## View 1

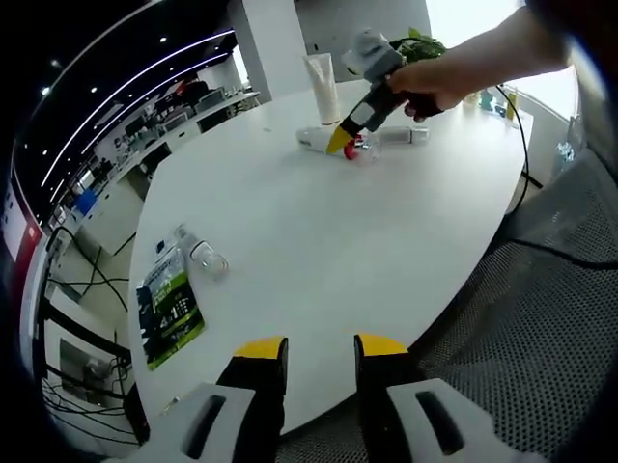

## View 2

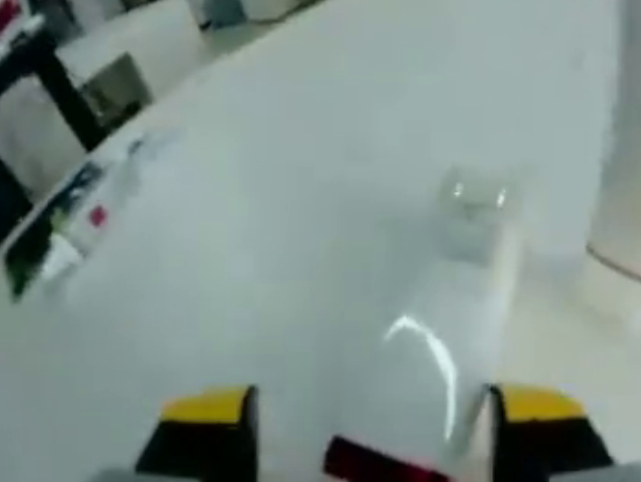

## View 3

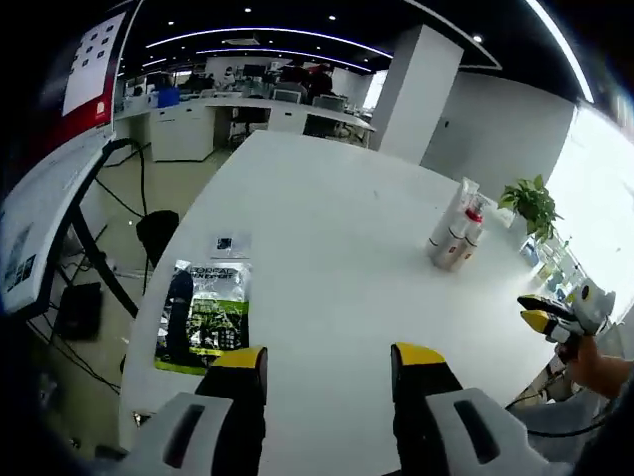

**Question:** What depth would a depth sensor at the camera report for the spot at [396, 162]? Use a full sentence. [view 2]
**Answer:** The camera sees the spot at [396, 162] at a depth of 0.226 m.

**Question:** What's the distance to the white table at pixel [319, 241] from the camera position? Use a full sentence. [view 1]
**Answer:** Looking through the camera, the white table at pixel [319, 241] is about 0.217 m away.

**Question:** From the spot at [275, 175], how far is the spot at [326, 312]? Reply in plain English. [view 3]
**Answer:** Straight-line distance, the spot at [275, 175] to the spot at [326, 312]: 0.399 m.

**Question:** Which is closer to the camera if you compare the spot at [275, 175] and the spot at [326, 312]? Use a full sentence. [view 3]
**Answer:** Of the spot at [275, 175] and the spot at [326, 312], the one in front from the camera's view is the spot at [326, 312].

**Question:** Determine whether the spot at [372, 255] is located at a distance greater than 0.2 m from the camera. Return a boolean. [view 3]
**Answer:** true

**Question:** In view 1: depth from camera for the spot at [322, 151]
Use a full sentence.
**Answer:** The spot at [322, 151] sits 0.345 m from the camera.

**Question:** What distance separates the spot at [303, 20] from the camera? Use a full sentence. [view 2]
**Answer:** The camera sees the spot at [303, 20] at a depth of 0.501 m.

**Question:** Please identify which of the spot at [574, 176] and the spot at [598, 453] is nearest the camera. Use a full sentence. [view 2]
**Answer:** Between the spot at [574, 176] and the spot at [598, 453], the one more in the foreground is the spot at [598, 453].

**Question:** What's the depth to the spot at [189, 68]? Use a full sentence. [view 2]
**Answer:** From the lens, the spot at [189, 68] is about 1.793 m away.

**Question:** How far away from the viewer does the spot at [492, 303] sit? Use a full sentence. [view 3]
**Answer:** The spot at [492, 303] appears at a camera distance of 0.331 m.

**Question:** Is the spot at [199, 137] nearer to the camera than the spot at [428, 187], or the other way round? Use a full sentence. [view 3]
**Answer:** In the comparison between the spot at [428, 187] and the spot at [199, 137], the closer to the camera is the spot at [428, 187].

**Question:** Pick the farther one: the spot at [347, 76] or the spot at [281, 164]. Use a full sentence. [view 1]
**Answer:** Out of the spot at [347, 76] and the spot at [281, 164], the one further from the camera is the spot at [347, 76].

